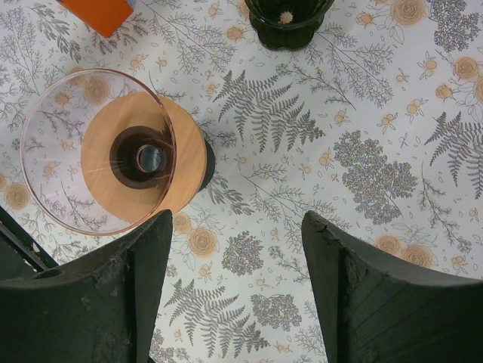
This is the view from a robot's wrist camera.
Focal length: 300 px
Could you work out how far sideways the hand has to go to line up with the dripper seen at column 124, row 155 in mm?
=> Left by 106 mm
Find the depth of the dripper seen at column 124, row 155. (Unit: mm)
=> 280 mm
